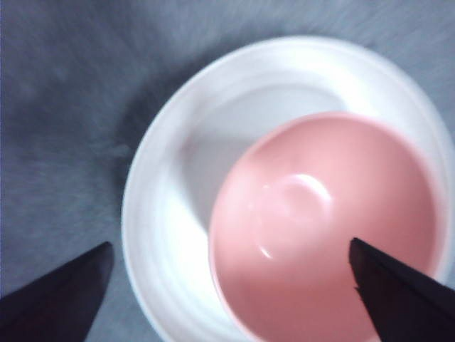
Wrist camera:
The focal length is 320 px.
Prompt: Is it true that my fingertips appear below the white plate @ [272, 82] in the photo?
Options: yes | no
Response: yes

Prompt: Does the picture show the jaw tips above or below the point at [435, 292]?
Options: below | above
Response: above

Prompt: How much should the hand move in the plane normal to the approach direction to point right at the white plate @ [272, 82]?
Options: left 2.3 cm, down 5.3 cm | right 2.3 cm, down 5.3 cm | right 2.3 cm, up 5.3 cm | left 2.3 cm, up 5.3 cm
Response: right 2.3 cm, up 5.3 cm

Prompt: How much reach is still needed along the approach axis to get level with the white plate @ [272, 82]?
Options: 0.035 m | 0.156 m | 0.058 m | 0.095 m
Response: 0.095 m

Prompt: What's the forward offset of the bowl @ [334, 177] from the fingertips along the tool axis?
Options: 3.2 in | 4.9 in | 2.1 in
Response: 3.2 in

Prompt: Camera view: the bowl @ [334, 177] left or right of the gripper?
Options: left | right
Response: right

